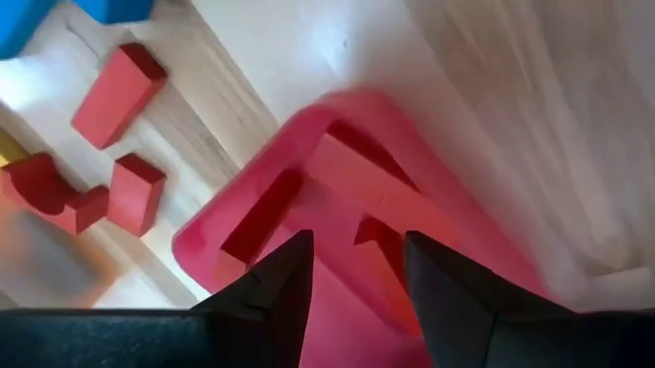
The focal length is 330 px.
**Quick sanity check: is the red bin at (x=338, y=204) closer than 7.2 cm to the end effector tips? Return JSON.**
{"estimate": false}

